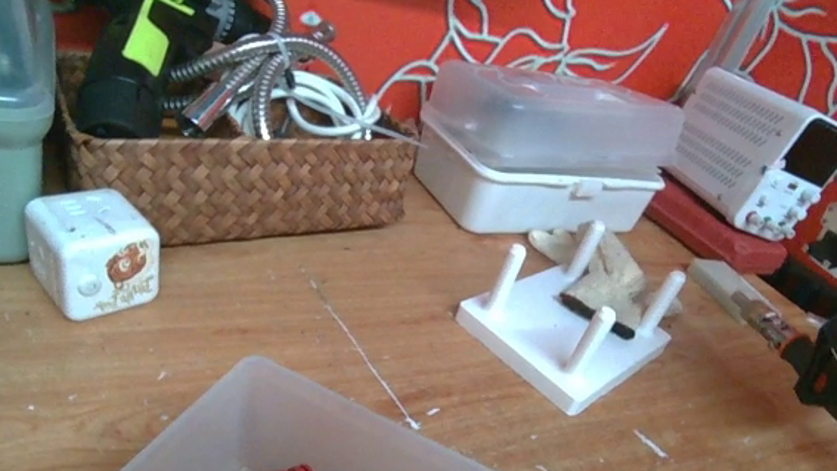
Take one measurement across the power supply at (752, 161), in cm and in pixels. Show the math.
Actual size ~ 14.6 cm
Endpoints: (725, 216), (785, 96)
Apparent size = sqrt((785 - 725)**2 + (216 - 96)**2) = 134 px
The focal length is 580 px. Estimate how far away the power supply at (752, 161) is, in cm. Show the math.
Distance = focal length * actual size / apparent size = 580 * 14.6 / 134 = 63.2 cm
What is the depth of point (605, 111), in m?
0.57
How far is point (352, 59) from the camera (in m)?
0.61
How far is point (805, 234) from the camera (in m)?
0.75
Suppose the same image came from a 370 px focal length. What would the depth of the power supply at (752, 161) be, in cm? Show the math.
Distance = focal length * actual size / apparent size = 370 * 14.6 / 134 = 40.3 cm
